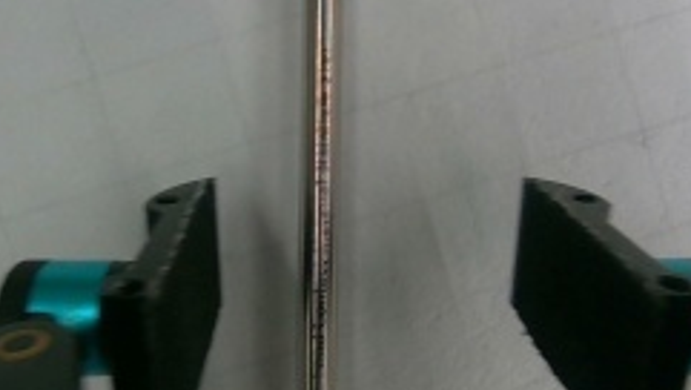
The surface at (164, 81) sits 110 mm from the camera.
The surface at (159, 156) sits 110 mm from the camera.
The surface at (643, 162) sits 119 mm from the camera.
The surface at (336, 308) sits 113 mm from the camera.
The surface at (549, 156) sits 117 mm from the camera.
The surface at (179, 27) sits 110 mm from the camera.
